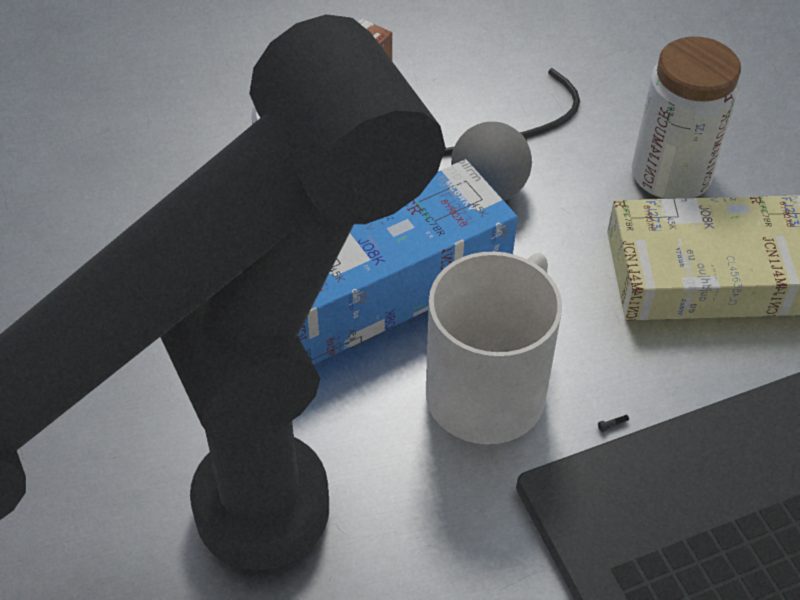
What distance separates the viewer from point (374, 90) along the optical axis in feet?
1.819

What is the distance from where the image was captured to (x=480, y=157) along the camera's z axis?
966mm

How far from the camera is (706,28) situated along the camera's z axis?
115.9 centimetres

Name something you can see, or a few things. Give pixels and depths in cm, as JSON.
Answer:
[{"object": "bolt", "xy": [612, 422], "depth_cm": 87.3}, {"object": "mug", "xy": [491, 321], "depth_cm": 89.5}]

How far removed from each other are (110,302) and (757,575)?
0.459 m

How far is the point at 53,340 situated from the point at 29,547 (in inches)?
10.28

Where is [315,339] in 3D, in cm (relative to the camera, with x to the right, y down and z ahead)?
(-6.2, 2.9, 88.7)

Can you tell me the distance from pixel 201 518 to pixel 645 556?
0.293m

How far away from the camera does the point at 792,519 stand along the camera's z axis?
0.819 metres

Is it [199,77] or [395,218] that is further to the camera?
[199,77]

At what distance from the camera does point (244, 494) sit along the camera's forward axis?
76.1 cm

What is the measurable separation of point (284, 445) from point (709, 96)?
1.421 ft

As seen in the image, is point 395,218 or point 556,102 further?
point 556,102

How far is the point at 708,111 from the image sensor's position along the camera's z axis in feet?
3.059

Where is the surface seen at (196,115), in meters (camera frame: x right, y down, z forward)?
(-0.181, -0.164, 1.078)

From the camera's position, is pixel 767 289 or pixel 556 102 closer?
pixel 767 289

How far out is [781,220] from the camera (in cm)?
95.3

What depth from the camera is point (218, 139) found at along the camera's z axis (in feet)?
3.477
